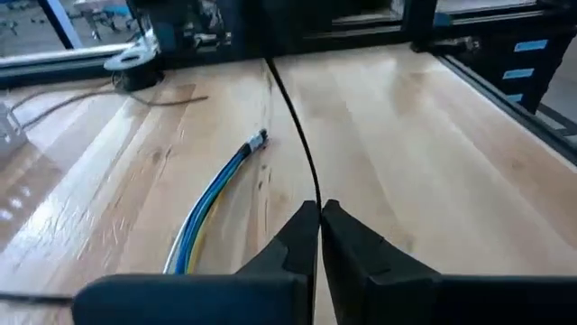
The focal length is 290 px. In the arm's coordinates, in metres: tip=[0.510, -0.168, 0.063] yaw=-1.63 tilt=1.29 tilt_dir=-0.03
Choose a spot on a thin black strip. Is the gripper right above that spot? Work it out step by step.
Thin black strip: at (526, 118)
Where the gripper would land: (321, 303)
Gap right in the image ≈ 0.189 m
Gap up in the image ≈ 0.150 m
Image right, in the arm's axes = (cos(yaw), sin(yaw)) = (cos(-1.63), sin(-1.63)) = (-0.059, -0.998)
Image up, in the arm's axes = (-sin(yaw), cos(yaw)) = (0.998, -0.059)
Move = gap right × image right + gap up × image up = 0.189 × (-0.059, -0.998) + 0.150 × (0.998, -0.059) = (0.139, -0.197) m
New position = tip + move = (0.510, -0.168) + (0.139, -0.197) = (0.649, -0.365) m
Distance to move = √(0.139² + (-0.197)²) = 0.241 m
Lined up (within 0.02 m)? 0.241 ≥ 0.02, so no
